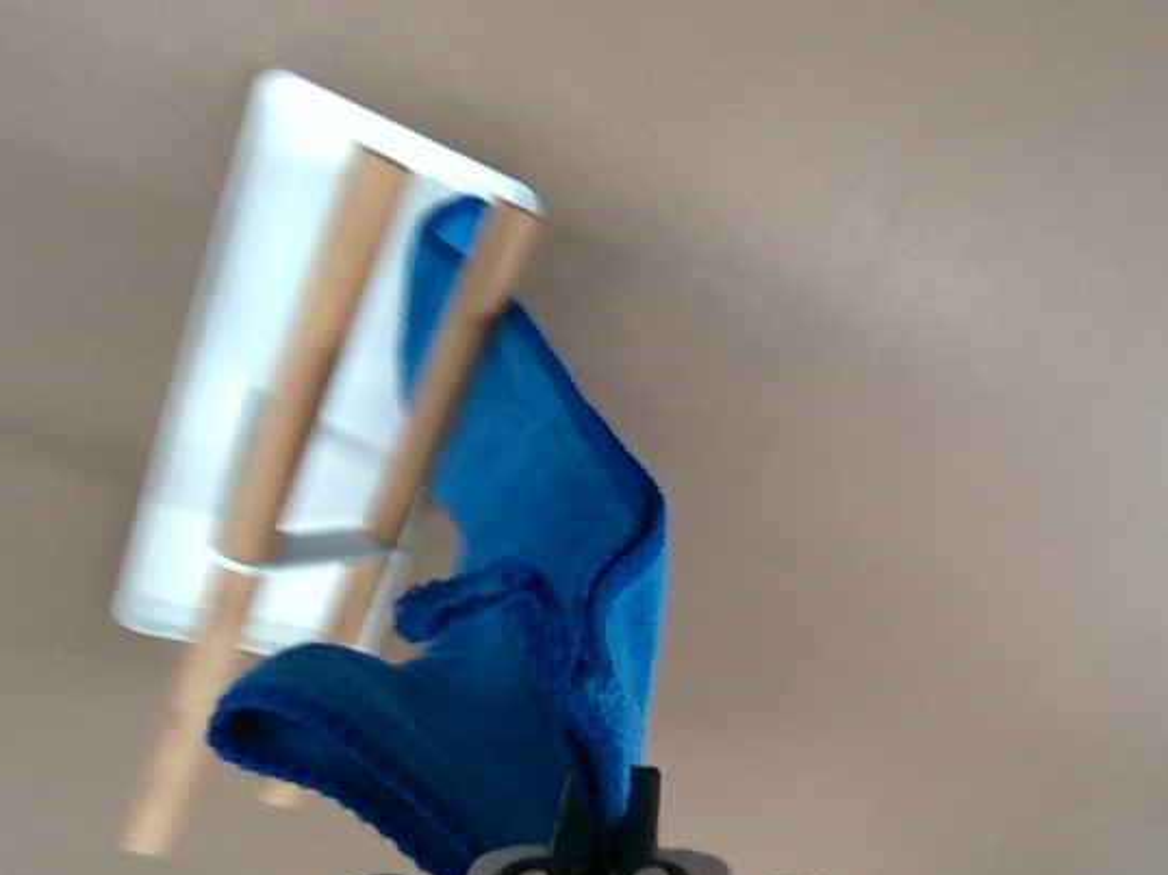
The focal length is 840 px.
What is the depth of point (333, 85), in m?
0.30
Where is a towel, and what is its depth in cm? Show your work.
Position in the image: (452, 747)
Edge pixels: (373, 823), (638, 463)
Size in the image = √((638 - 373)² + (823 - 463)²) = 447 px
True size ≈ 8.7 cm
Distance from the camera = focal length · true size / size in the image = 840 · 8.7 / 447 = 16.3 cm
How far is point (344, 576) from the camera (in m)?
0.29
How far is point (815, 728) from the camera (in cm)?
55.7
